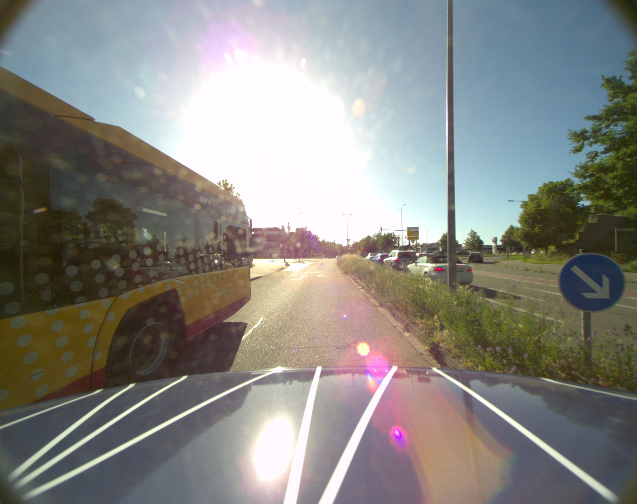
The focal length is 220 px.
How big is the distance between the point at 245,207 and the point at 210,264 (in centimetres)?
2707

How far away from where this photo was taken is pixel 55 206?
3.38 meters

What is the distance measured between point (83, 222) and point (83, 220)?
0.06 meters

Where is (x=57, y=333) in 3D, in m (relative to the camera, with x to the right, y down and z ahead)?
(-2.10, 0.63, 1.79)

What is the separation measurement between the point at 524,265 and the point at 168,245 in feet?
97.3

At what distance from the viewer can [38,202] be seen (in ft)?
10.4

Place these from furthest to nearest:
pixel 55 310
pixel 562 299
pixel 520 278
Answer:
1. pixel 520 278
2. pixel 562 299
3. pixel 55 310

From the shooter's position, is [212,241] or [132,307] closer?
[132,307]

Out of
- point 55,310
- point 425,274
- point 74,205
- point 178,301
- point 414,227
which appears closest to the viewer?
point 55,310

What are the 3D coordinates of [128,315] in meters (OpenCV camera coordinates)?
(-2.06, 0.66, 2.41)

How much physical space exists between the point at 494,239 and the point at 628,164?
79053 mm

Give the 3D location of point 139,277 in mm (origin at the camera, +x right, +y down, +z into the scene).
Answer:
(-2146, 269, 2662)

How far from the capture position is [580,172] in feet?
46.3

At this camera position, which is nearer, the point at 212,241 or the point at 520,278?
the point at 212,241

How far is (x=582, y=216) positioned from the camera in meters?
31.1

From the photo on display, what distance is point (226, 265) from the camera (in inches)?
184

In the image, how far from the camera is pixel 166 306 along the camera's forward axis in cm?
298

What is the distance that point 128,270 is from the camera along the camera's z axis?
2.53 meters

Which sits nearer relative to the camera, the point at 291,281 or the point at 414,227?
the point at 291,281

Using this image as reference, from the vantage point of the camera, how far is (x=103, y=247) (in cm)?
848

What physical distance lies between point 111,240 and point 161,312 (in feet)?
24.6

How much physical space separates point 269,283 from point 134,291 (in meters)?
10.7

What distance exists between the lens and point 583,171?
13975mm
